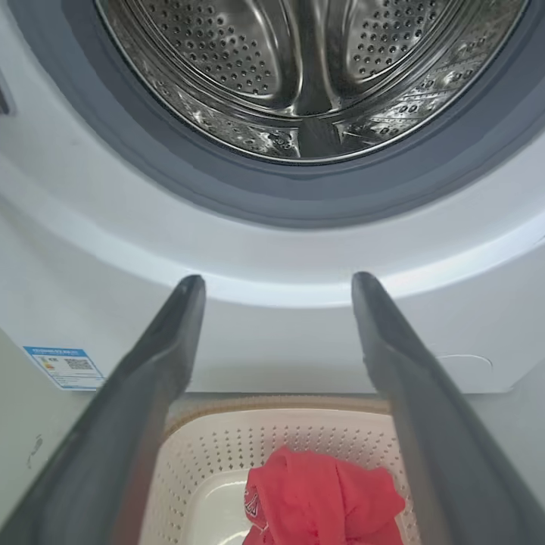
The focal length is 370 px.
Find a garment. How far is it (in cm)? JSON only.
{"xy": [318, 502], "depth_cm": 34.3}
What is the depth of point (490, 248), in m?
0.31
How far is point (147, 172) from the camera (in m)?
0.27
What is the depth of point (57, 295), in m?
0.34
